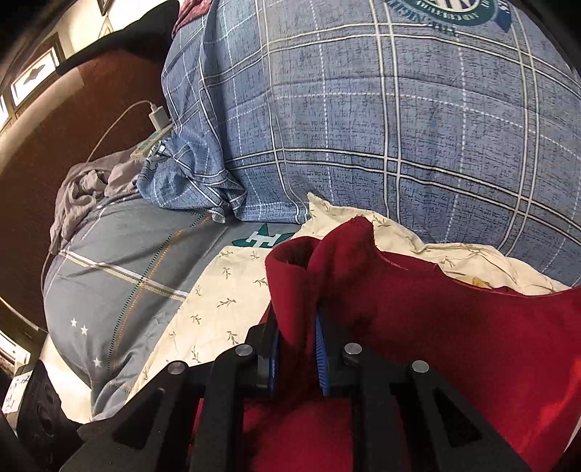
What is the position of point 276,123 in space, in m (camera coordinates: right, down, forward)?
(-0.022, -0.155, 0.251)

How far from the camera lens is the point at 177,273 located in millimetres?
320

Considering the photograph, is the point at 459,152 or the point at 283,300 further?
the point at 459,152

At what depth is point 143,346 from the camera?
0.831ft

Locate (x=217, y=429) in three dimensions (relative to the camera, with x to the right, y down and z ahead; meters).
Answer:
(-0.019, 0.046, 0.040)

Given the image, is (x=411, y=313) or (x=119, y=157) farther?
(x=119, y=157)

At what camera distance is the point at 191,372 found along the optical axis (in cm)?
6.4

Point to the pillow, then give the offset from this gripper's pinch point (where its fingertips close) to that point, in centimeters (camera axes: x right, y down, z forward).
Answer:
(217, 301), offset (-9.4, 3.0, 12.7)

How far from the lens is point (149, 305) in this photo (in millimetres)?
284

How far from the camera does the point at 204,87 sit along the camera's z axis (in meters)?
0.255

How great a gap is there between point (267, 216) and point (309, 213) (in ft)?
0.257

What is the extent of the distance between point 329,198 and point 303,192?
0.131 ft

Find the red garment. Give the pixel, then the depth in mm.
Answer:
(453, 344), 97 mm

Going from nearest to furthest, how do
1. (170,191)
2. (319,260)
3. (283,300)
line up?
(283,300) < (319,260) < (170,191)

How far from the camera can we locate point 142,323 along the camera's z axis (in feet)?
0.897

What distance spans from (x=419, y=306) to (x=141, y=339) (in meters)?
0.361

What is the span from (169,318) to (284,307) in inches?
10.63

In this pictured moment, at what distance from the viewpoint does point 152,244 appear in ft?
0.999

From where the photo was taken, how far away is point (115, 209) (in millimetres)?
307
